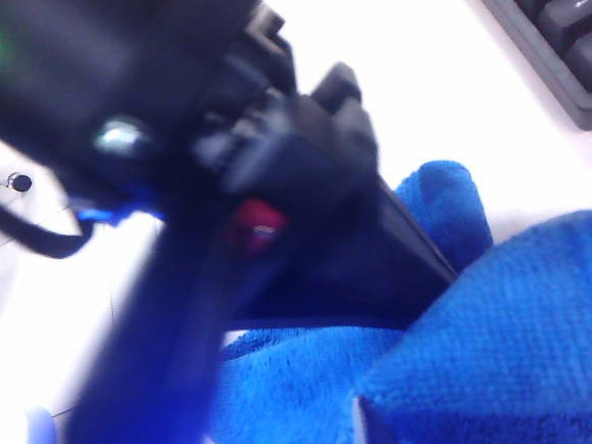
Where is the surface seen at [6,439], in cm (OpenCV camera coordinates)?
(-17.1, 12.9, 27.4)

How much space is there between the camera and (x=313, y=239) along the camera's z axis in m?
0.105

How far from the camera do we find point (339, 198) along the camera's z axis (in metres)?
0.091

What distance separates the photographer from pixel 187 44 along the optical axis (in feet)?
0.278

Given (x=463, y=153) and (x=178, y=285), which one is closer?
(x=178, y=285)

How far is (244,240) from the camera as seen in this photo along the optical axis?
0.092 metres

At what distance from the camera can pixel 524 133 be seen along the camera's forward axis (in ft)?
0.624

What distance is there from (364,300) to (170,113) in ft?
0.235

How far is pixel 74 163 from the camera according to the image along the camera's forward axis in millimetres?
94

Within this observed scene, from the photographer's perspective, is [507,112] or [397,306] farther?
[507,112]

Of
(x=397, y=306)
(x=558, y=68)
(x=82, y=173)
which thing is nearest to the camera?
(x=82, y=173)

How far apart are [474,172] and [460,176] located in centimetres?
2.7

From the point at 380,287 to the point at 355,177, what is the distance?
0.156 ft

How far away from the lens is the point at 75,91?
3.39 inches

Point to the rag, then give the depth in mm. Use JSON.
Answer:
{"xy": [491, 356], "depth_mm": 111}

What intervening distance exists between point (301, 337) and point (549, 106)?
13.5 cm

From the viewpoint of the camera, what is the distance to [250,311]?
112mm

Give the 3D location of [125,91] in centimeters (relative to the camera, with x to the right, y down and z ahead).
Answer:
(-3.2, -2.4, 8.6)

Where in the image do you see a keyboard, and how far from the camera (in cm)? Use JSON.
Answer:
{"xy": [557, 38], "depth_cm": 16.7}
